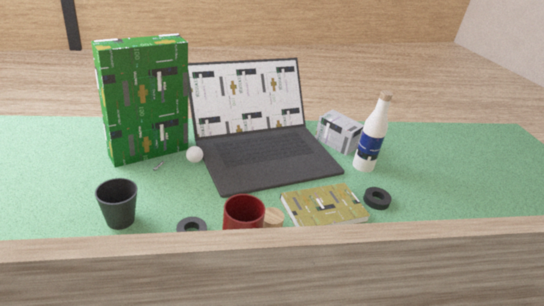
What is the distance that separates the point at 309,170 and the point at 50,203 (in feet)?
2.013

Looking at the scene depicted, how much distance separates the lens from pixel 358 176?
1.047 metres

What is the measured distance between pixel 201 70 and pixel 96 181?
40.6cm

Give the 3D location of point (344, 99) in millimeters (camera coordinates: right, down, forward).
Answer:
(552, -408, 2911)

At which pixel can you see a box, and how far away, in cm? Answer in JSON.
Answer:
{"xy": [339, 132], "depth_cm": 110.6}

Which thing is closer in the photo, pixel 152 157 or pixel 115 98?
pixel 115 98

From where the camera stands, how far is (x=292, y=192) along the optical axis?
926 mm

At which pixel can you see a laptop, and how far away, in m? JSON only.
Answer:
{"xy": [254, 125], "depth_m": 1.137}

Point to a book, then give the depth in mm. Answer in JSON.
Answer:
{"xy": [323, 206], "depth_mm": 899}

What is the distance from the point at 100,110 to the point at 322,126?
1.728 meters

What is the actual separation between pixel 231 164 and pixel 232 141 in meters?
0.108

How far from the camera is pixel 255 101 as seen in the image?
3.730 feet

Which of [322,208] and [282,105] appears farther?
[282,105]

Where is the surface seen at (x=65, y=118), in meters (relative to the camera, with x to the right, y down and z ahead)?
(-0.591, -0.098, 1.098)

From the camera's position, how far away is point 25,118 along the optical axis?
1.074m

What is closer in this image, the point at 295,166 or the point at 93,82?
the point at 295,166

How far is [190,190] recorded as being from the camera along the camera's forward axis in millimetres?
918

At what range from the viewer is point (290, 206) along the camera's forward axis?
2.904 feet

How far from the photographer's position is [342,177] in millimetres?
1033

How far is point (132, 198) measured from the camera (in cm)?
75.6
